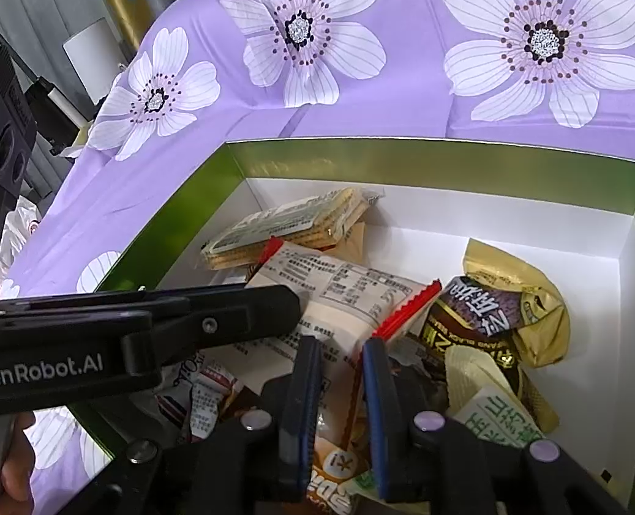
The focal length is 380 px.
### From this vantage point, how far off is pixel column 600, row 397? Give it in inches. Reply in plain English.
The z-distance from the camera to pixel column 600, row 397 is 5.0 in.

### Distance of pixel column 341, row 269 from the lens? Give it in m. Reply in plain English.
Pixel column 341, row 269 is at a depth of 0.149 m.

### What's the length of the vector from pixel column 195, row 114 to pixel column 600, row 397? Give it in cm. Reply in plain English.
In the real scene, pixel column 195, row 114 and pixel column 600, row 397 are separated by 58.1 cm, point to point.

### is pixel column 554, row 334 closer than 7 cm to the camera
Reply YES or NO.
NO.

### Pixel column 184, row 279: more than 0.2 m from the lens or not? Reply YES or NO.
YES.

